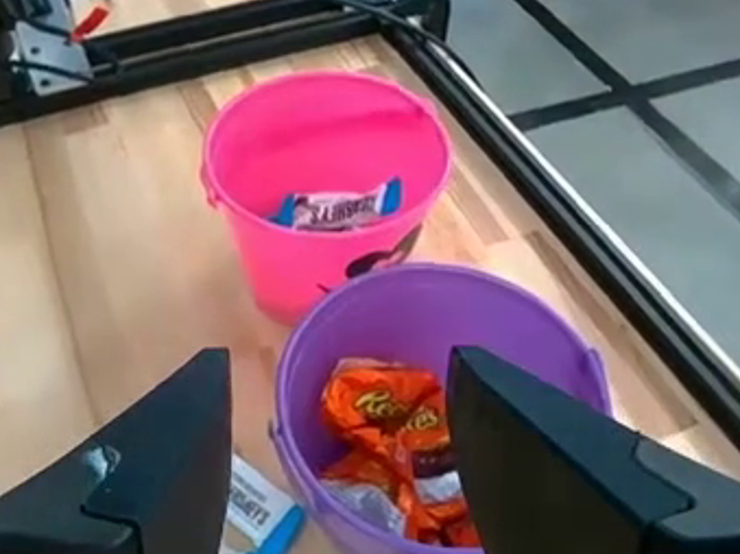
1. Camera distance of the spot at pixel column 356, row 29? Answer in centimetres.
68.6 centimetres
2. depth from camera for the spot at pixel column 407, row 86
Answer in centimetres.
64.5 centimetres
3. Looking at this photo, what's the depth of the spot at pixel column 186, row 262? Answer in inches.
19.8 inches
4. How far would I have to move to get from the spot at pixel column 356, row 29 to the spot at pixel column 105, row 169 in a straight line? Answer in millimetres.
283 millimetres
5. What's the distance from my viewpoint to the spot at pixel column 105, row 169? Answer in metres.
0.557 metres
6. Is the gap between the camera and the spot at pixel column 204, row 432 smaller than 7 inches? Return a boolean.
true
